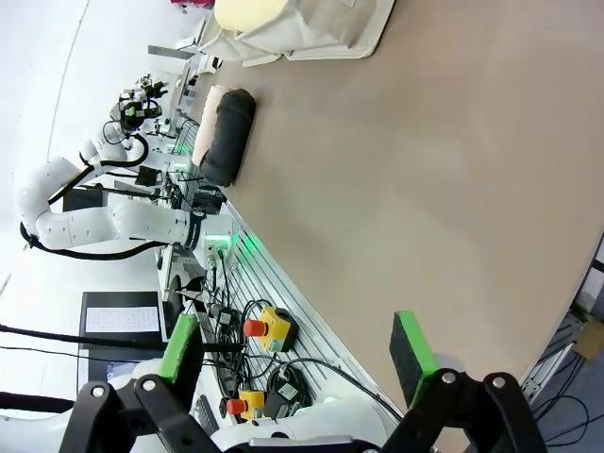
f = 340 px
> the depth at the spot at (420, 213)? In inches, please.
The depth is 11.7 in.
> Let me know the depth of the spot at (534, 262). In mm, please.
Maybe 198 mm.
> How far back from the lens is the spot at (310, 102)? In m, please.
The depth is 0.499 m.
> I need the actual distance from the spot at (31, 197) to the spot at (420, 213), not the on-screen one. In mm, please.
That's roughly 1029 mm.
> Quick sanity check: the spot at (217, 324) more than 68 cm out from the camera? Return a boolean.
True
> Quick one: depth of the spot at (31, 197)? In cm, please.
The spot at (31, 197) sits about 77.9 cm away.
